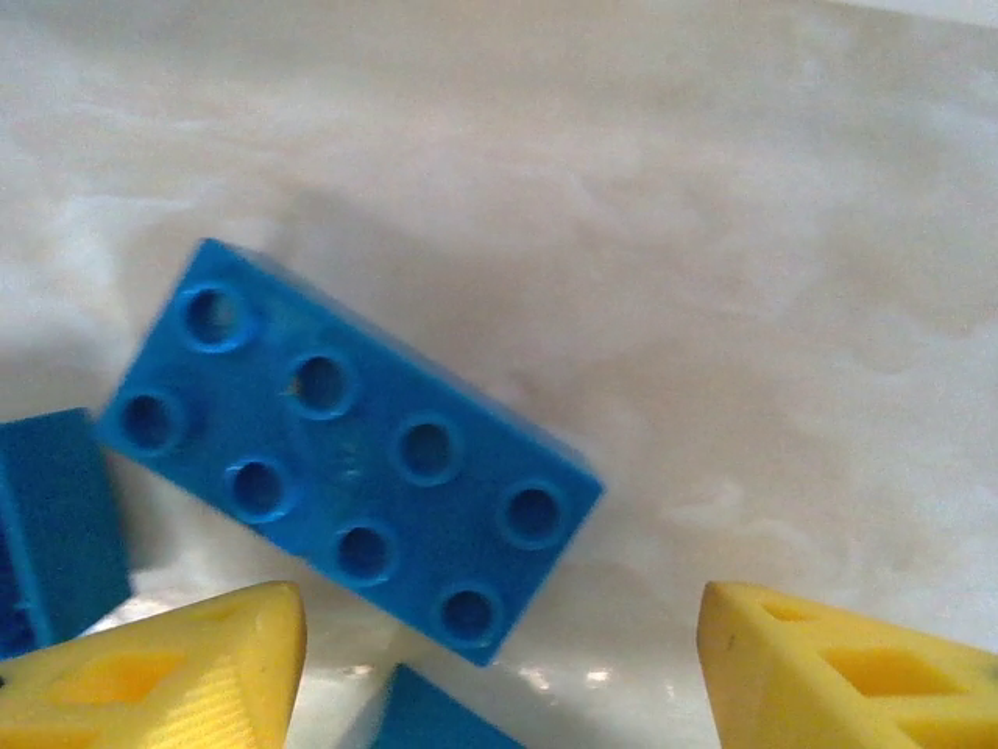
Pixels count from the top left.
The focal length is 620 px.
If a strip of tape covers one side edge of the picture far enough to hide the blue lego located at 265,398 but not the blue brick located at 424,718, which edge is it on: left or right?
=> Left.
To put a marker next to the blue lego located at 265,398 on the side farthest from the blue brick located at 424,718, should it go on the right or left of the blue lego located at 265,398 in the photo?
=> Left.
Turn the image a quarter turn anticlockwise: which of the blue lego located at 265,398 or the blue brick located at 424,718 is then nearer the left-hand edge?
=> The blue lego.
